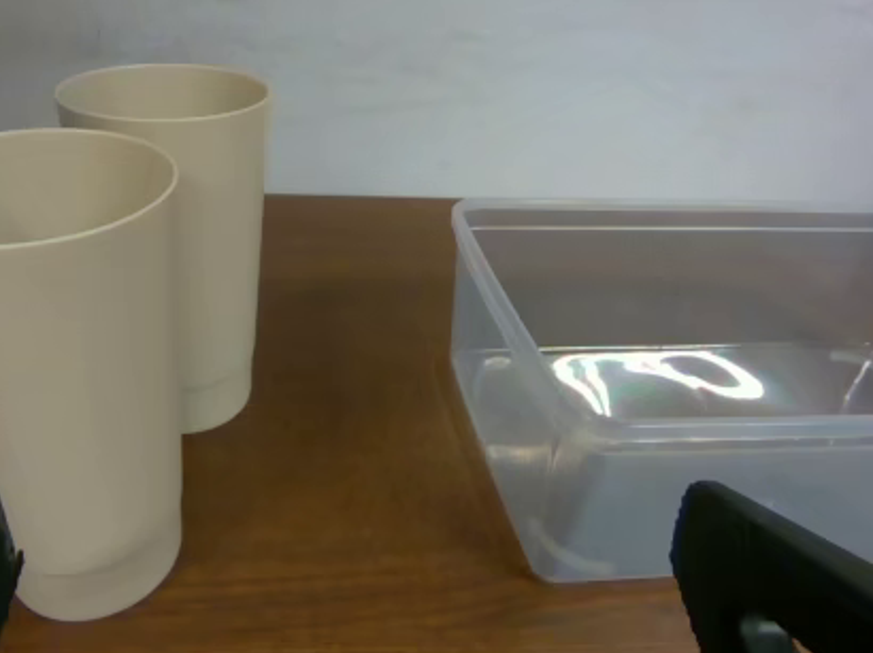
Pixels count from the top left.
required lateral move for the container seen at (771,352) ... right
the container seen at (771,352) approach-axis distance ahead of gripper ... 31 cm
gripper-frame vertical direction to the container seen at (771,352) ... down
